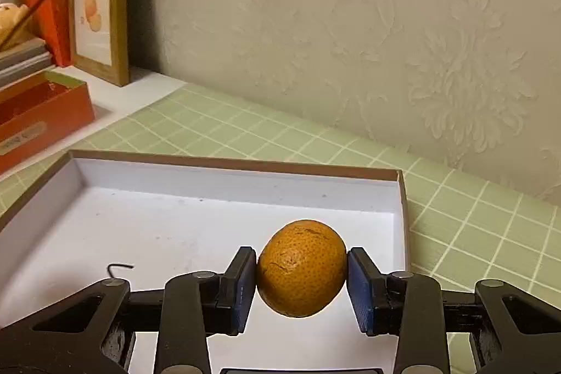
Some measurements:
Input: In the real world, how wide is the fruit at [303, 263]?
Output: 2.8 cm
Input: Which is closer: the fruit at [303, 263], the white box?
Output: the fruit
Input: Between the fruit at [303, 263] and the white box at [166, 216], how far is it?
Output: 25.9 cm
